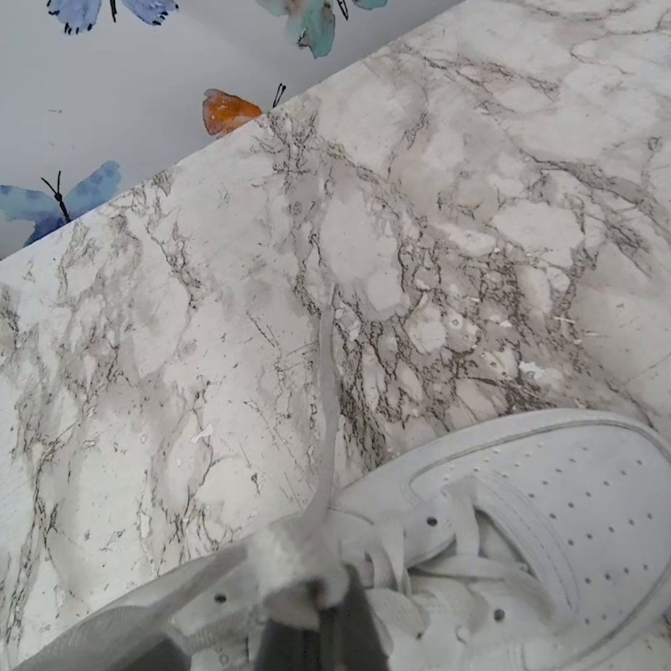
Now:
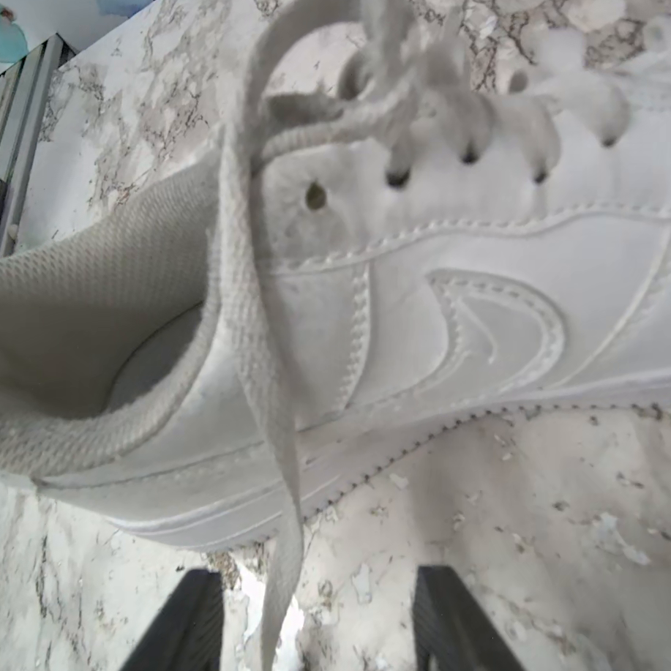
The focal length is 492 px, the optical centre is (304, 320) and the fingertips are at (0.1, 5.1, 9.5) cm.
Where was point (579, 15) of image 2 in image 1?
[416, 335]
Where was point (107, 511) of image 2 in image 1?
out of view
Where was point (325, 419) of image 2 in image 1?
out of view
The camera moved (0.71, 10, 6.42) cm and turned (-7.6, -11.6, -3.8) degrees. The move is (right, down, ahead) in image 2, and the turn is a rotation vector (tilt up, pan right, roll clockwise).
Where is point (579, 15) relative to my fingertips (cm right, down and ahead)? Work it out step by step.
Match in image 1: (416, 335)
Lens distortion: small, but non-square pixels can throw off triangulation
Estimated depth ≈ 21.4 cm
Right of the camera ≈ 12.0 cm
Down from the camera ≈ -12.4 cm
From the fingertips = (right, down, depth) - fingertips = (12.0, -12.4, 21.4) - (0.1, 5.1, 9.5) = (11.9, -17.5, 11.9) cm
Between the fingers? no
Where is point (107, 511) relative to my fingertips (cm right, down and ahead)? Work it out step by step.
Match in image 1: out of view, so can't triangulate
Estimated depth ≈ 12.3 cm
Right of the camera ≈ -4.9 cm
Down from the camera ≈ 4.5 cm
From the fingertips = (right, down, depth) - fingertips = (-4.9, 4.5, 12.3) - (0.1, 5.1, 9.5) = (-5.0, -0.6, 2.8) cm
Between the fingers? no
